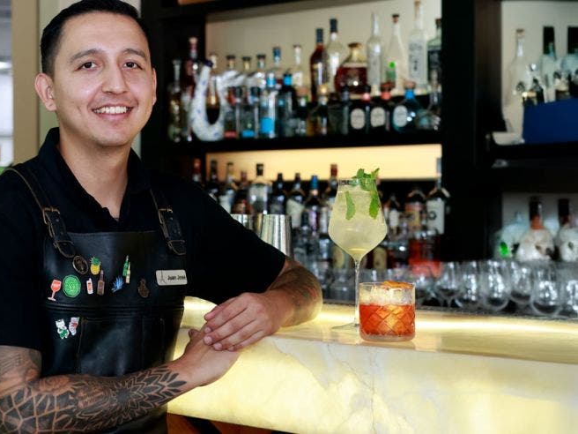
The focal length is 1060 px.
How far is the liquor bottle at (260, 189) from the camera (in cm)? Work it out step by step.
Opposite edges: (263, 163), (255, 215)
True span ~ 19.8 cm
Span in pixels = sqrt((263 - 255)**2 + (215 - 163)**2) = 53 px
Depth = focal length * true span / span in pixels = 1060 * 19.8 / 53 = 396.0 cm
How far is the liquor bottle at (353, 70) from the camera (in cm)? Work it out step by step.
Opposite edges: (351, 42), (351, 91)
True span ~ 17.4 cm
Span in pixels = 91 - 42 = 49 px
Depth = focal length * true span / span in pixels = 1060 * 17.4 / 49 = 376.4 cm
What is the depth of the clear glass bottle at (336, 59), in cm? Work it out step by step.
Opposite edges: (333, 17), (333, 91)
True span ~ 26.9 cm
Span in pixels = 91 - 17 = 74 px
Depth = focal length * true span / span in pixels = 1060 * 26.9 / 74 = 385.3 cm
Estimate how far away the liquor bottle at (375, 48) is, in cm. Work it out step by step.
Opposite edges: (374, 13), (374, 94)
True span ~ 28.7 cm
Span in pixels = 94 - 13 = 81 px
Depth = focal length * true span / span in pixels = 1060 * 28.7 / 81 = 375.6 cm
